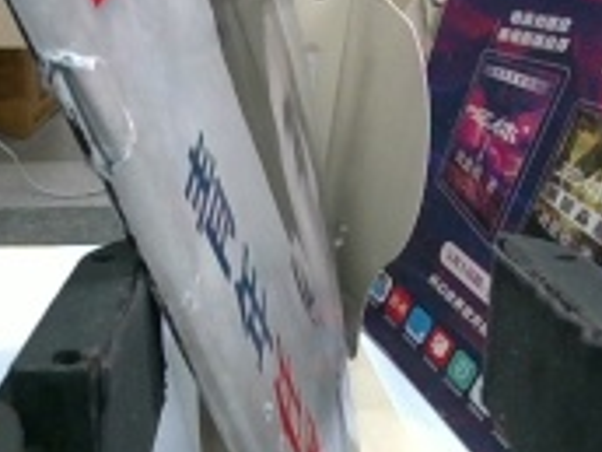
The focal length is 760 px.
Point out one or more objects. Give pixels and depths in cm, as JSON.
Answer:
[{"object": "beige metal bookend", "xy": [383, 152], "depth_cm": 25.4}]

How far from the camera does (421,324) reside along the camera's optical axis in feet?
1.070

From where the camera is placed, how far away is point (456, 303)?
1.018 ft

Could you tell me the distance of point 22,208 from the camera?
5.263 ft

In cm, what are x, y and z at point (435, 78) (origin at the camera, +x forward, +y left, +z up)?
(31.2, -5.4, 5.9)

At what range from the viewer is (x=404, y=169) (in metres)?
0.242

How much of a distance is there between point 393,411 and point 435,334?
0.119 feet

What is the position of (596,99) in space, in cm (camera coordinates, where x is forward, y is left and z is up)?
(25.2, -9.6, 4.1)

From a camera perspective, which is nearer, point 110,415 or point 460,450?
point 110,415

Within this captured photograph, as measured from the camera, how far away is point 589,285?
90 millimetres

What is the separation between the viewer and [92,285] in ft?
0.290

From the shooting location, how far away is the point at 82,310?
0.083 meters

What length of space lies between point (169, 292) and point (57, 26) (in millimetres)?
30

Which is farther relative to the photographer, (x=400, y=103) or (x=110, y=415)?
(x=400, y=103)

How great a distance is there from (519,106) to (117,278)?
22.2cm

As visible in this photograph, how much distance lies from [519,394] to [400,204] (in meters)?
0.153

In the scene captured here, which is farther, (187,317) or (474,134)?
(474,134)

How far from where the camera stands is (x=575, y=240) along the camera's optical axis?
0.860 feet
